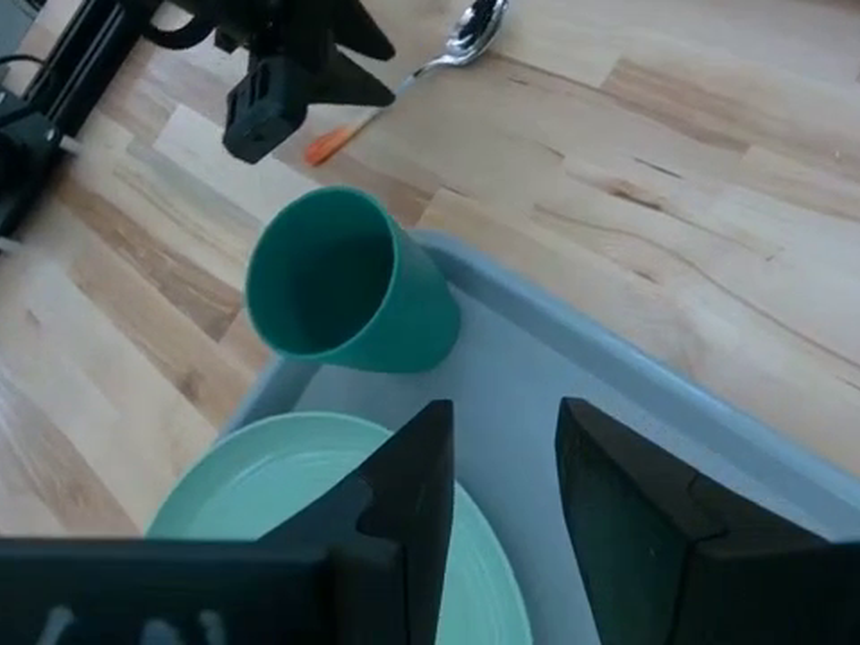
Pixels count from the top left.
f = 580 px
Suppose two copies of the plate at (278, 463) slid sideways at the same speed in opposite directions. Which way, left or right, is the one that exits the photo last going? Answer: Right.
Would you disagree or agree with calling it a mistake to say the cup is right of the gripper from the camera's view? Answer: Agree.
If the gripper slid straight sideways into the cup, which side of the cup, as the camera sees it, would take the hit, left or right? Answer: Right.
